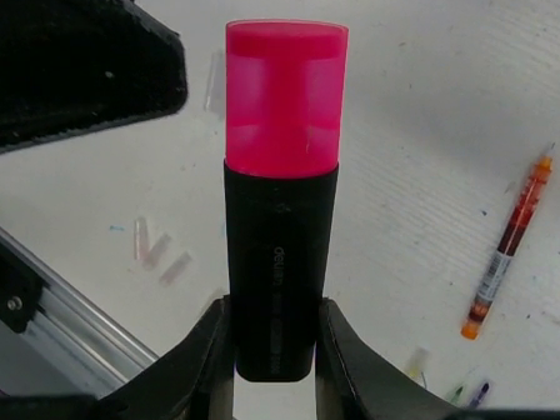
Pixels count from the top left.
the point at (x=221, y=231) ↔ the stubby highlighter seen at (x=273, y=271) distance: 0.244 m
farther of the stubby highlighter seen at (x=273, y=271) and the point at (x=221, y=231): the point at (x=221, y=231)
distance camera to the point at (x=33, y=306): 0.466 m
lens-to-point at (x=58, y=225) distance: 0.438 m
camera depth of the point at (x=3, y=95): 0.067 m
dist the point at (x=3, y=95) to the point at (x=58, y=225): 0.405 m
